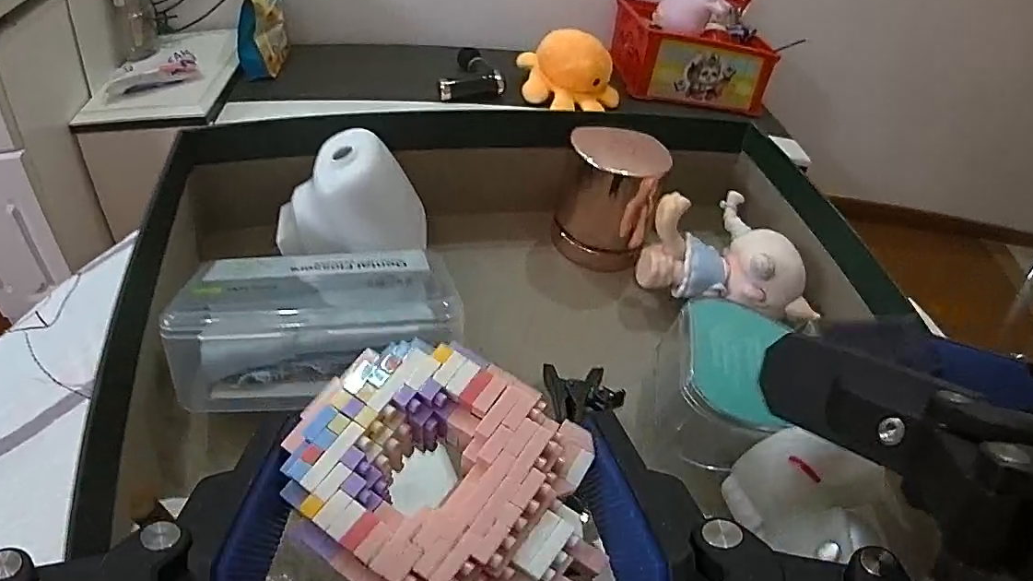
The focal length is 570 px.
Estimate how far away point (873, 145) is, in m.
1.350
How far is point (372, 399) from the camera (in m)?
0.108
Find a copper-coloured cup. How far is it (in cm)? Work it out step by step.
Position in the image: (604, 216)
Endpoints: (596, 269), (625, 129)
Span in the image = √((625 - 596)² + (269 - 129)²) = 143 px
Real span ≈ 6.3 cm
Depth = focal length · real span / span in the image = 570 · 6.3 / 143 = 25.1 cm
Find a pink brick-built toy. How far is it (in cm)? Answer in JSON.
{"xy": [506, 532], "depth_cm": 9.0}
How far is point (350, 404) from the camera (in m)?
0.108
